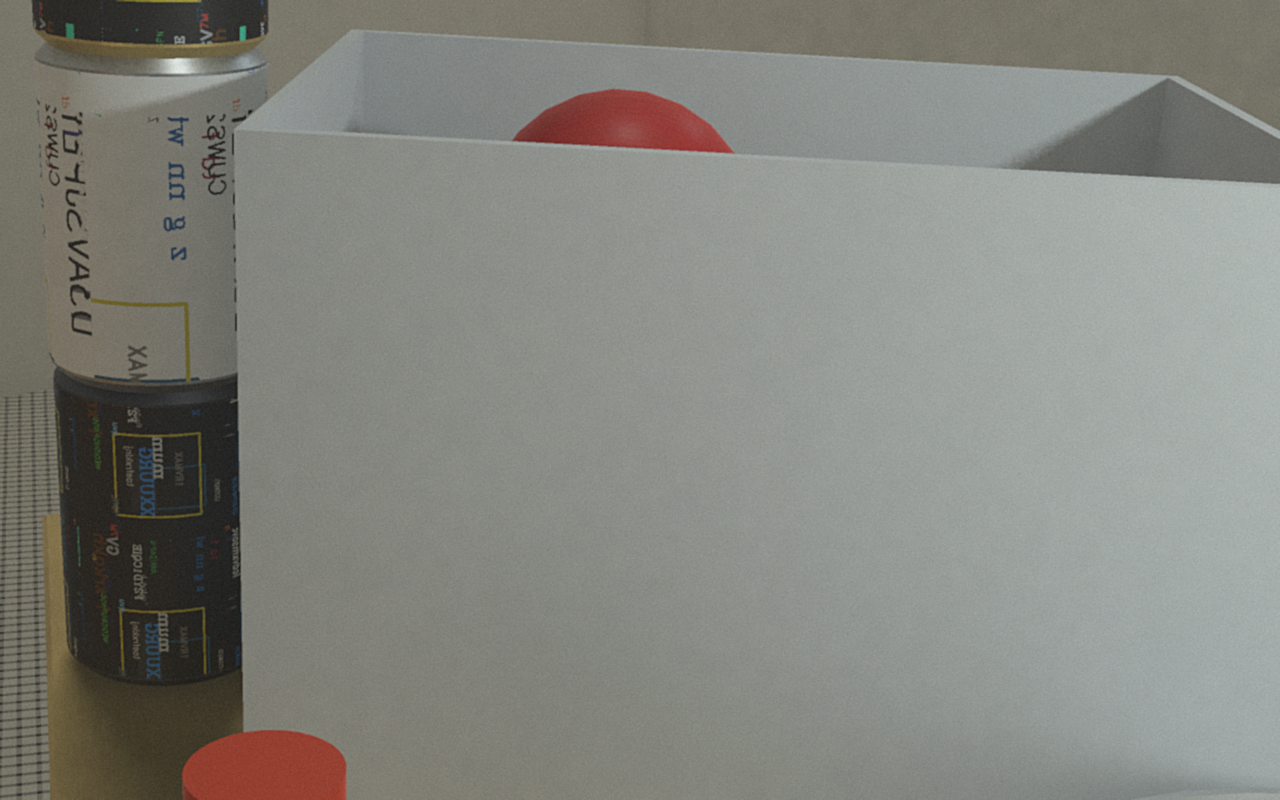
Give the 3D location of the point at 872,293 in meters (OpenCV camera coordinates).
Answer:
(0.061, -0.028, 0.474)

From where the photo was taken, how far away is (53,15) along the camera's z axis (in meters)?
0.558

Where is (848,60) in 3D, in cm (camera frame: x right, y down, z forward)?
(7.5, -12.2, 64.8)

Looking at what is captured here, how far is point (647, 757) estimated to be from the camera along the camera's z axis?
0.518 meters

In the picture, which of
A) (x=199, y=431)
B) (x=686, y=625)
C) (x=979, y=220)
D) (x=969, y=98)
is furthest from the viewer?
(x=969, y=98)

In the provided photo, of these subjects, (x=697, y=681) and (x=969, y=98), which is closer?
(x=697, y=681)

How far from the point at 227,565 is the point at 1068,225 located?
31.7cm

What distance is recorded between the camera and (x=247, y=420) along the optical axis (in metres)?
0.485

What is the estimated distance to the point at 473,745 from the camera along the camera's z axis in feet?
1.696

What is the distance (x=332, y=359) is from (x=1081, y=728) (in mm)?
236

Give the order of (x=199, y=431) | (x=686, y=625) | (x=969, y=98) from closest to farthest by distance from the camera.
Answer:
(x=686, y=625) → (x=199, y=431) → (x=969, y=98)

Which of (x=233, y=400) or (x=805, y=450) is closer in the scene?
(x=805, y=450)

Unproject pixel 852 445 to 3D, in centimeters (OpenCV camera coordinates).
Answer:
(5.8, 1.2, 48.7)

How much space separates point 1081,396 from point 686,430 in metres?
0.106

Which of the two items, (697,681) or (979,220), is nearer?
(979,220)

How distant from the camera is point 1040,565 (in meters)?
0.499

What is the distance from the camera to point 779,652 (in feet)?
1.665

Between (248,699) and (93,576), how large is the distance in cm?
13.5

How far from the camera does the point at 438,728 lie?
1.690 feet

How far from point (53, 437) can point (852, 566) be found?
2.855 m

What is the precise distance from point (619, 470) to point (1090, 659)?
14.5 cm

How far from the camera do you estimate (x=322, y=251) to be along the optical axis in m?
0.470

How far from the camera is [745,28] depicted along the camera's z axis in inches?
159.82
